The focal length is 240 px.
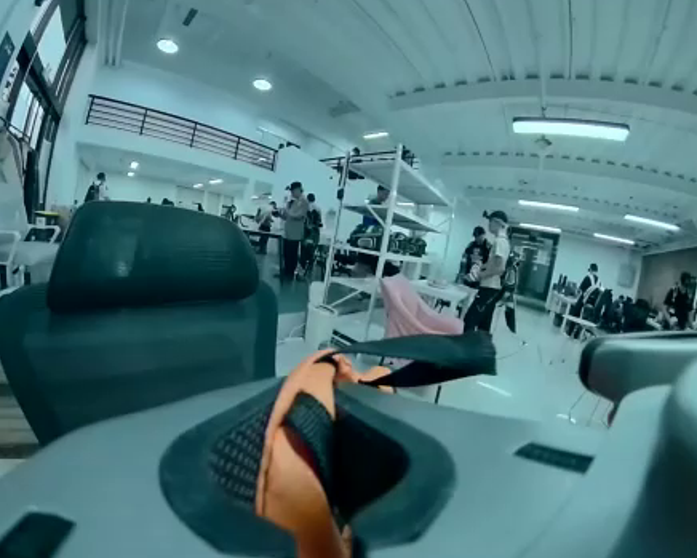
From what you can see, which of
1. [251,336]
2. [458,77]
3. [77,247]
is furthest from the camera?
[458,77]

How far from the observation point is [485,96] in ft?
6.33

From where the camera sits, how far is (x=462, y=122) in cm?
284.6

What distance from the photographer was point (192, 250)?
0.35m

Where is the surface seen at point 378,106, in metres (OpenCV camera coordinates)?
(0.424, -2.016, 2.500)

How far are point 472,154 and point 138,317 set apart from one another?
481.2 cm

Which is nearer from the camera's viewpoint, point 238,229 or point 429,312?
point 238,229

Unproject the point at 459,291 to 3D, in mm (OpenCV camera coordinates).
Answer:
(1249, 151, 2704)

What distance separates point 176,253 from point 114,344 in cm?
18.2

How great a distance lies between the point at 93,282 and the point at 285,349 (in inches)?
82.69

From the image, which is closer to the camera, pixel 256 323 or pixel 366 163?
pixel 256 323

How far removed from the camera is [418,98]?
2.33 m

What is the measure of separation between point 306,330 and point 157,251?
2181 millimetres

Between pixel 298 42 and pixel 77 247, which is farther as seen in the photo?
pixel 298 42

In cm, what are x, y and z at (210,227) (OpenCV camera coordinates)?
(-24.4, -9.1, 37.9)

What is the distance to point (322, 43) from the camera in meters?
1.60

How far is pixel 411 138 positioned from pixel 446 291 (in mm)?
2268

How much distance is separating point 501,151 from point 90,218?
15.377 ft

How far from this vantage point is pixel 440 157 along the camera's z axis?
4064 millimetres

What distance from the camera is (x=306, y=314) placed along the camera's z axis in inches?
96.87

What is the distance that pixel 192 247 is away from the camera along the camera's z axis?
350mm

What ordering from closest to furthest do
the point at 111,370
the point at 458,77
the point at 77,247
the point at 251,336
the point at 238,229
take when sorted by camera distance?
the point at 77,247, the point at 111,370, the point at 238,229, the point at 251,336, the point at 458,77

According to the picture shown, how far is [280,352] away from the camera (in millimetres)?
2112
